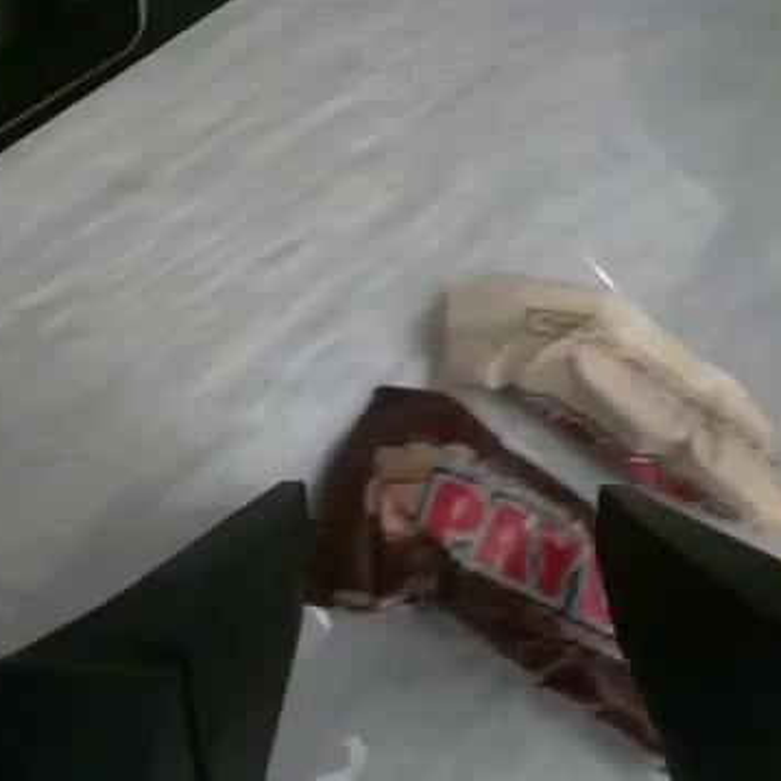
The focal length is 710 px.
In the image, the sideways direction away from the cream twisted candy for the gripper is left.
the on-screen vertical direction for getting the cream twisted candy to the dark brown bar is down
